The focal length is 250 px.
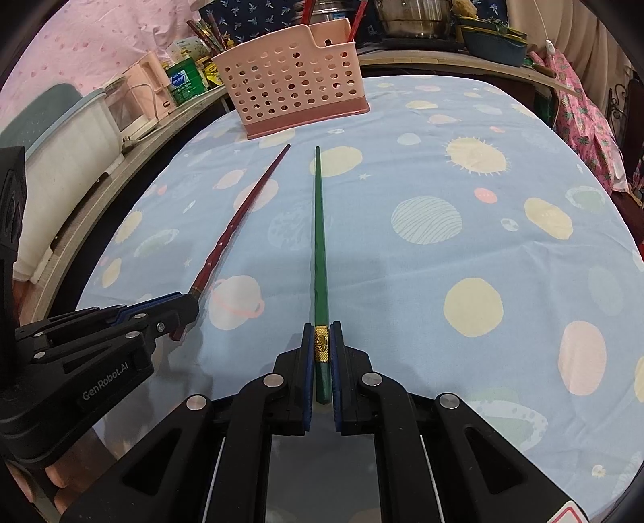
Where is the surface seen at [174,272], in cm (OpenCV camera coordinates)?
(-13.4, 0.1, 19.6)

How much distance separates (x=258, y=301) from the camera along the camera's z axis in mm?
154

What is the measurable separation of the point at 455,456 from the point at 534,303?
112 millimetres

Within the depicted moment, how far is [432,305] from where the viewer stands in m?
0.124

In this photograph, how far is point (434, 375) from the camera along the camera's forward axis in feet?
0.341

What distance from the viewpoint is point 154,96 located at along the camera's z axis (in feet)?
1.624

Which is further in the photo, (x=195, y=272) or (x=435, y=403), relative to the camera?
(x=195, y=272)

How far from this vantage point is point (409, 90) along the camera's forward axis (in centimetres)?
32.2

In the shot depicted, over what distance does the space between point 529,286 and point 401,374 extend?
9.3 cm

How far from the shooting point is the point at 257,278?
0.544 ft

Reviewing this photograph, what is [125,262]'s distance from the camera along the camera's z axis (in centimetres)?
23.7

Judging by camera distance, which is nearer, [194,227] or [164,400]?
[164,400]

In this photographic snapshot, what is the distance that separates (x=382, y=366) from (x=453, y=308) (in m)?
0.049

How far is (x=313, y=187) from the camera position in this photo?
20.9cm

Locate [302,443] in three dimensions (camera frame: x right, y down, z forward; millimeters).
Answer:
(-10, 84, 100)

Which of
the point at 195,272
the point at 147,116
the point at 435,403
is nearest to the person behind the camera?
the point at 435,403

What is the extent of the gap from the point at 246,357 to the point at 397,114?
1.022ft

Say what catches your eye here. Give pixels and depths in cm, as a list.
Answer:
- green chopstick [320,241]: 16.3 cm
